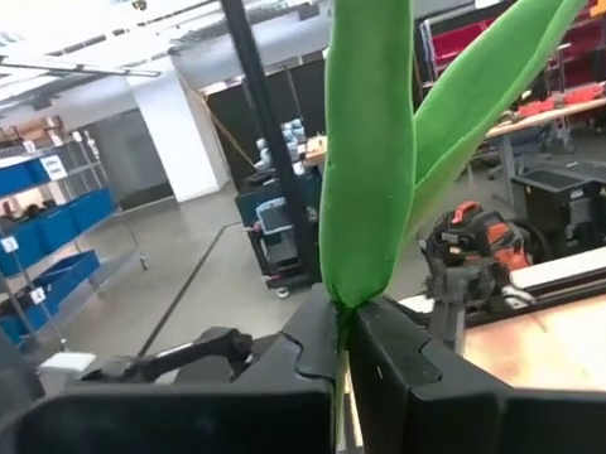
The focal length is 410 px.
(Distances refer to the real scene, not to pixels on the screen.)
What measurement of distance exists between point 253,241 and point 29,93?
3.68 m

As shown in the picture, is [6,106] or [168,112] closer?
[6,106]

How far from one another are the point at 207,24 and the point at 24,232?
127.25 inches

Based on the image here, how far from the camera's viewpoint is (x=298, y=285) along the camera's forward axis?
124.41 inches

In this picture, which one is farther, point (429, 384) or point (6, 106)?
point (6, 106)

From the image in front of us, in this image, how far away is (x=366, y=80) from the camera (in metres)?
0.08

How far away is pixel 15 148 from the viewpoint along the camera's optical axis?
3.38 m

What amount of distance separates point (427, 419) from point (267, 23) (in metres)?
5.33

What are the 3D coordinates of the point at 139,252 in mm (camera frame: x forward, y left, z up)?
(5010, 2006, -319)

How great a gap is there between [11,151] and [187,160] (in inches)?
99.04

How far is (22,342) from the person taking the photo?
10.177 feet

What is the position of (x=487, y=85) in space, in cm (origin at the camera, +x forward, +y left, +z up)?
(11.1, -5.0, 3.9)

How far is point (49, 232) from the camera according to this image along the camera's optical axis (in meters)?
3.51

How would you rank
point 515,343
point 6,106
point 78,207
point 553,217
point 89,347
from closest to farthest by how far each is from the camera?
point 515,343 < point 553,217 < point 89,347 < point 78,207 < point 6,106

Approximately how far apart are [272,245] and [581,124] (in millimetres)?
3782

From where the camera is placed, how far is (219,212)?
5.90 metres

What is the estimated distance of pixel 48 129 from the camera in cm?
382.4

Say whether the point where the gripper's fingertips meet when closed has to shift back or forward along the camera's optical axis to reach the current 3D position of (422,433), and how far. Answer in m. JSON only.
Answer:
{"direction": "back", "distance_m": 0.055}

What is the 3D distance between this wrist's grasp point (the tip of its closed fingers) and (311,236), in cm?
73.4

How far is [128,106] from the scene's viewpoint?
5.29 meters

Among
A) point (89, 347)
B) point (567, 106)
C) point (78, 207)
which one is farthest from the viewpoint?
point (78, 207)

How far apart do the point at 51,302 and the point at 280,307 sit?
6.906 ft

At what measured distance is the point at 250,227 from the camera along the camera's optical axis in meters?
2.99

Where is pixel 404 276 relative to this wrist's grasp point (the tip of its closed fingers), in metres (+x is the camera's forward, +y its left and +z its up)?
(2.917, -0.741, -0.351)

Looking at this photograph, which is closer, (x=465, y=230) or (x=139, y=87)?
(x=465, y=230)

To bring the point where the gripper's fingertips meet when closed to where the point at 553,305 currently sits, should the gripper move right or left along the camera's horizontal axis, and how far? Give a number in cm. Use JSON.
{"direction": "right", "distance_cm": 54.2}

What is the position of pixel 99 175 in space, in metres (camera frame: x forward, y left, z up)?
(4.489, 2.244, 0.561)
